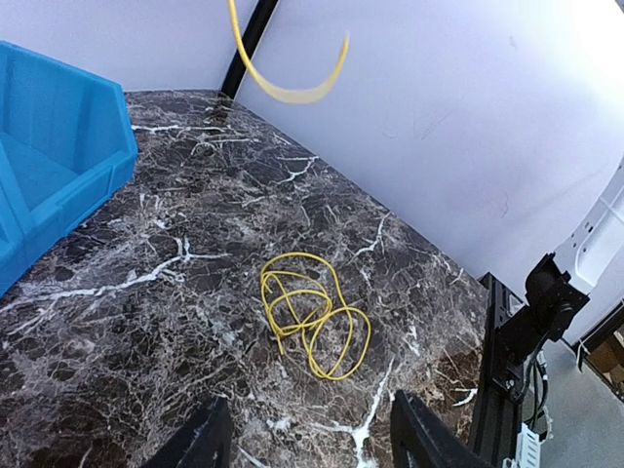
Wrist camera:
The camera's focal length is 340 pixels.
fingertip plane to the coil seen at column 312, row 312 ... 19.8 cm
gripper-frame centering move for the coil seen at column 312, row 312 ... right 0.5 cm and down 11.0 cm
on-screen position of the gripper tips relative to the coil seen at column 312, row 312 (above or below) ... below
